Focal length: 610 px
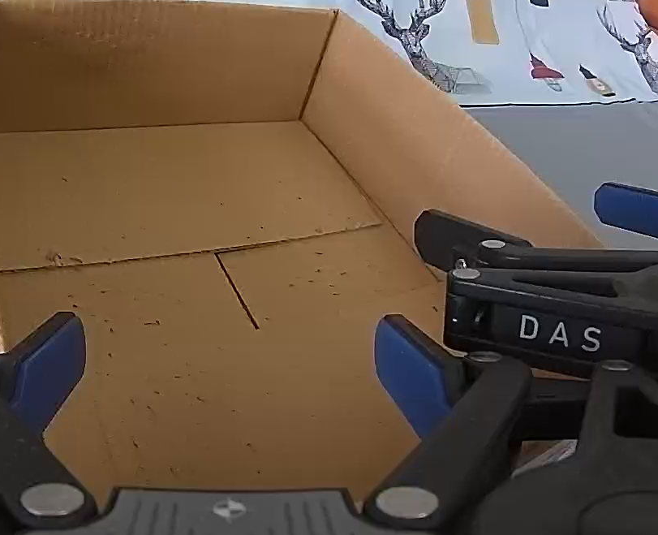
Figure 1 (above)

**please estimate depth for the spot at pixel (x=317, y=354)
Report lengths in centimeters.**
Roughly 33.4 cm from the viewpoint.

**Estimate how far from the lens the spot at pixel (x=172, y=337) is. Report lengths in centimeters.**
Close to 31.0 cm.

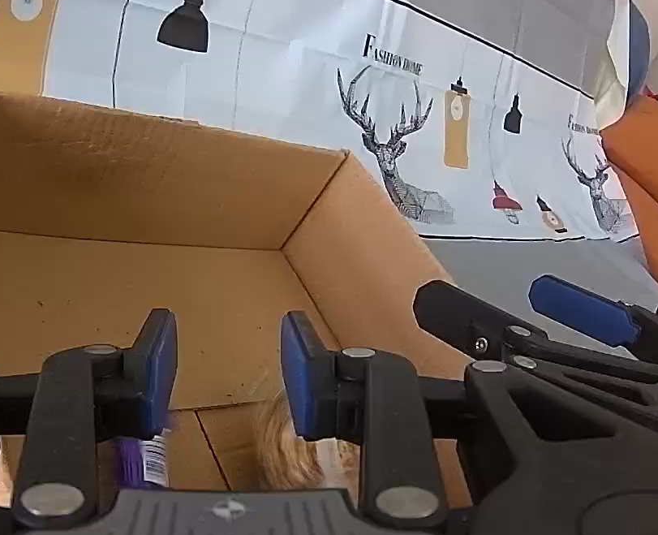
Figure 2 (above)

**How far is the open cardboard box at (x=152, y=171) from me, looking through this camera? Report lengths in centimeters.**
Close to 36.0 cm.

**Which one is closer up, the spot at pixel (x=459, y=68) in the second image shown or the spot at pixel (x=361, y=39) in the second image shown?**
The spot at pixel (x=361, y=39) in the second image shown is nearer.

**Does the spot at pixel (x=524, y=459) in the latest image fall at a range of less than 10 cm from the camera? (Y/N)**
Y

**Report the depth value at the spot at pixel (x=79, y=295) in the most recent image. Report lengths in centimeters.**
34.4 cm.

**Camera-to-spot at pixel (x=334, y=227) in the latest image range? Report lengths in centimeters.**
About 45.3 cm.

